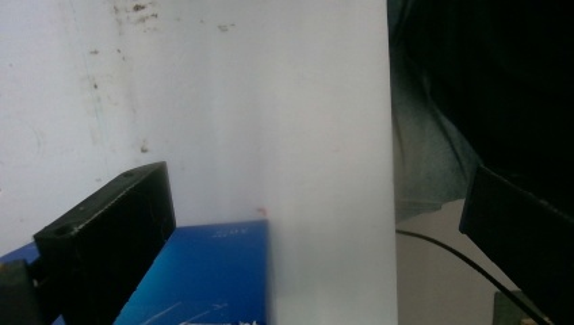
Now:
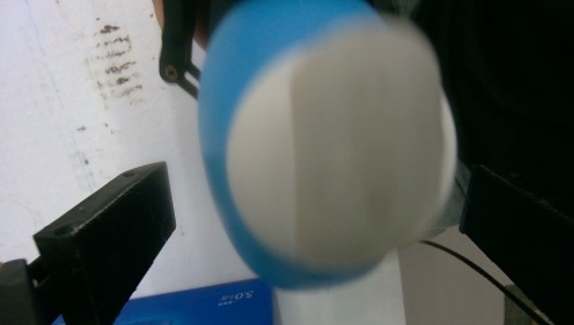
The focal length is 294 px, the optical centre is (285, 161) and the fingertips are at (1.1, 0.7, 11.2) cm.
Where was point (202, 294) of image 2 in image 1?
[197, 230]
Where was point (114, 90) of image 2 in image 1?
[130, 16]
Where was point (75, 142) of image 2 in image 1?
[86, 66]
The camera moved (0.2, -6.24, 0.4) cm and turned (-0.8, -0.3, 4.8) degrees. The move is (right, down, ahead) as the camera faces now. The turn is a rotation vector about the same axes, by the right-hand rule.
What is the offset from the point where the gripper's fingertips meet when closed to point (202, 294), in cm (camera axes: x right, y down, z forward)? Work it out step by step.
In image 1: (197, 230)
Lens distortion: small
With the camera's turn undone = (197, 230) rotated by (0.8, 0.3, -4.8) degrees = (205, 233)
Disparity in y = 233 - 294 = -61 px
Pixels from centre = 233 - 161 = 72 px
Depth = (focal length · move down - pixels from centre · move ahead) / disparity = (294 · (-6.24) - 72 · 0.4) / (-61) = (-1834.56 - 28.8) / (-61) = -1863.36 / (-61) = 30.5 cm
Right of the camera = (x - centre x) · depth / focal length = (202 - 285) · 30.5 / 294 = -8.6 cm
Down from the camera = (y - centre y) · depth / focal length = (294 - 161) · 30.5 / 294 = 13.8 cm
Offset = (right, down, depth) - fingertips = (-8.6, 13.8, 30.5) - (1.1, 0.7, 11.2) = (-9.7, 13.1, 19.3) cm
Would the fingertips close on that exact spot? no
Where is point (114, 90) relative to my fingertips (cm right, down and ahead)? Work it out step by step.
In image 1: (130, 16)
Lens distortion: small
With the camera's turn undone = (130, 16) rotated by (0.8, 0.3, -4.8) degrees = (119, 25)
Disparity in y = 25 - 90 = -65 px
Pixels from centre = 25 - 161 = -136 px
Depth = (focal length · move down - pixels from centre · move ahead) / disparity = (294 · (-6.24) - (-136) · 0.4) / (-65) = (-1834.56 - (-54.4)) / (-65) = -1780.16 / (-65) = 27.4 cm
Right of the camera ≈ -16.1 cm
Down from the camera ≈ -6.8 cm
Offset = (right, down, depth) - fingertips = (-16.1, -6.8, 27.4) - (1.1, 0.7, 11.2) = (-17.2, -7.5, 16.2) cm
Would the fingertips close on that exact spot? no
